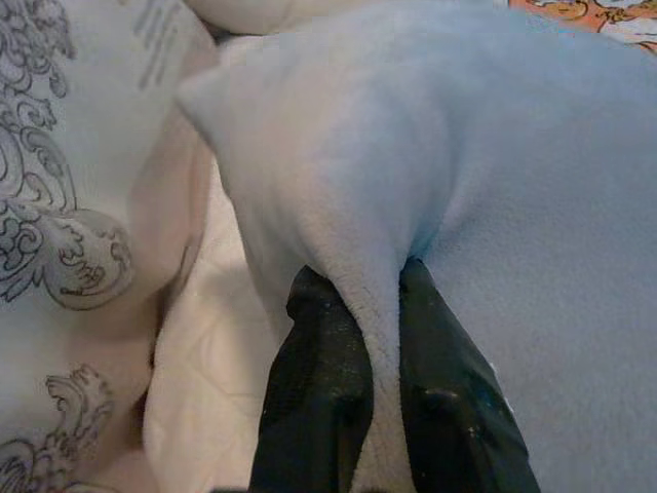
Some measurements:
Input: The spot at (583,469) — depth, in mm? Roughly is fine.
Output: 79 mm
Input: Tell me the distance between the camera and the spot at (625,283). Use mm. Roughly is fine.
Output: 100 mm
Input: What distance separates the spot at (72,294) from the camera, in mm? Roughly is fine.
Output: 237 mm
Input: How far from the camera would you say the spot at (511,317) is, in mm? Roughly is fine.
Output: 94 mm
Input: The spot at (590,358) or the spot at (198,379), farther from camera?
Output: the spot at (198,379)
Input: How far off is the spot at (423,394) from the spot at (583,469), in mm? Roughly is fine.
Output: 43 mm
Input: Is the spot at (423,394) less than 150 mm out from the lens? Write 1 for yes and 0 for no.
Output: 1
